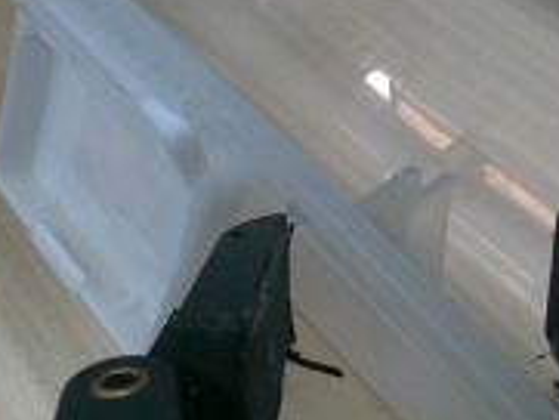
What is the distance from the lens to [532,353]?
0.567ft

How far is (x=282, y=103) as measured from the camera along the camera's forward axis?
0.232 metres

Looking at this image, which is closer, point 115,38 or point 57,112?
point 115,38

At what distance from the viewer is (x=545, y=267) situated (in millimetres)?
184

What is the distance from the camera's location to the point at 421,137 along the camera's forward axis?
0.704ft

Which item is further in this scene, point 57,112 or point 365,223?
point 365,223

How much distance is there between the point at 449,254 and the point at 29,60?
0.391 feet

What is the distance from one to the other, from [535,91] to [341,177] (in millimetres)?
71

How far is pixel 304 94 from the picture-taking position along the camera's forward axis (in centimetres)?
23.2

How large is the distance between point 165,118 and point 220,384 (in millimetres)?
34

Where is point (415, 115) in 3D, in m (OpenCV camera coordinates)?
(0.045, -0.031, 0.219)

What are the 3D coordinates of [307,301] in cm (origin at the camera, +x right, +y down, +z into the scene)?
(0.9, 2.6, 19.4)

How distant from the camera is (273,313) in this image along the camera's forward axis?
0.278ft

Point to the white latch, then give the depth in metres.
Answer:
[88, 174], 0.154 metres

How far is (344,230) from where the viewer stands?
0.655ft

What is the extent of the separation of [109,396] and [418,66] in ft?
0.612

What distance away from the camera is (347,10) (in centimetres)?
24.9

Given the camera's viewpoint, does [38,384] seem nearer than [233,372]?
No
